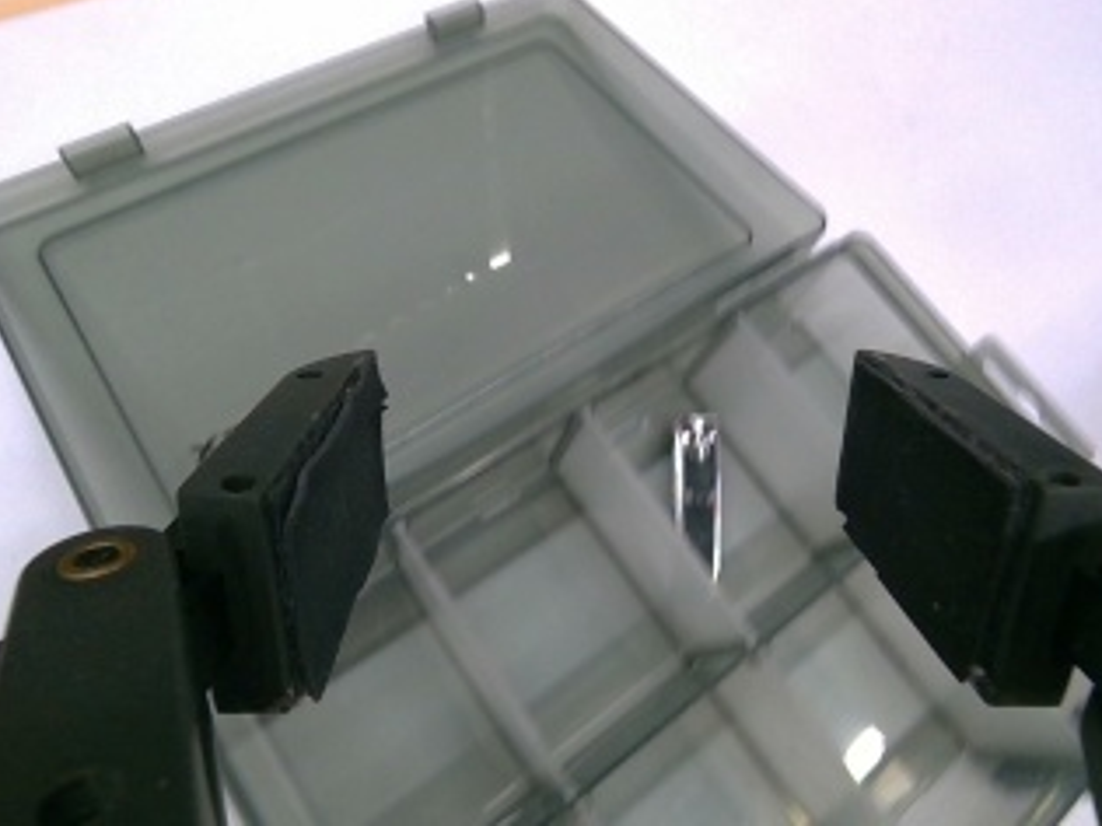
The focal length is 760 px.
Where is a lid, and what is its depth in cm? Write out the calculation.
Position in the image: (470, 201)
Edges: (30, 384), (724, 133)
Span in the image = sqrt((724 - 30)^2 + (384 - 133)^2) = 738 px
Physical span: about 22.5 cm
Depth = focal length * physical span / span in the image = 760 * 22.5 / 738 = 23.2 cm
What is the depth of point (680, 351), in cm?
19.1
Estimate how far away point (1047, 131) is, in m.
0.300
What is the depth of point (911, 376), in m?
0.094
